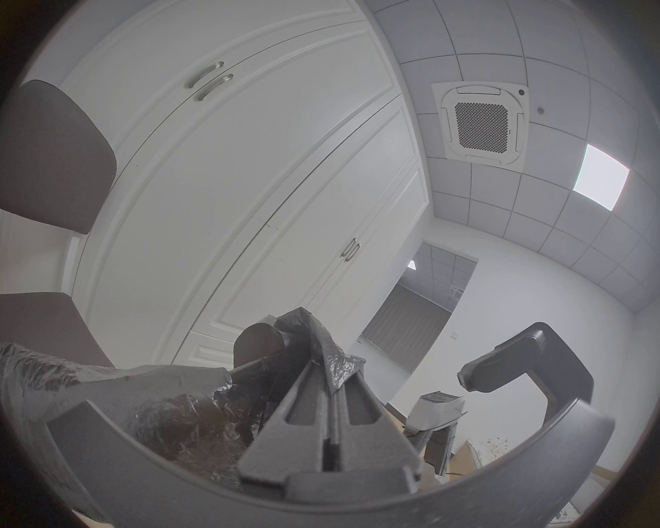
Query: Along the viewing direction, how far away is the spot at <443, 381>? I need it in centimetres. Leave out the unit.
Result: 168.1
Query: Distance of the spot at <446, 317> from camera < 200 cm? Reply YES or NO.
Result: NO.
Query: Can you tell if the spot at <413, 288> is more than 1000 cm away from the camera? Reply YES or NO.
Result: NO.
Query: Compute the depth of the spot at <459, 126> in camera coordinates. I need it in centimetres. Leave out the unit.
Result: 123.5
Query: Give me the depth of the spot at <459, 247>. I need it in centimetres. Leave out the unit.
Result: 232.0
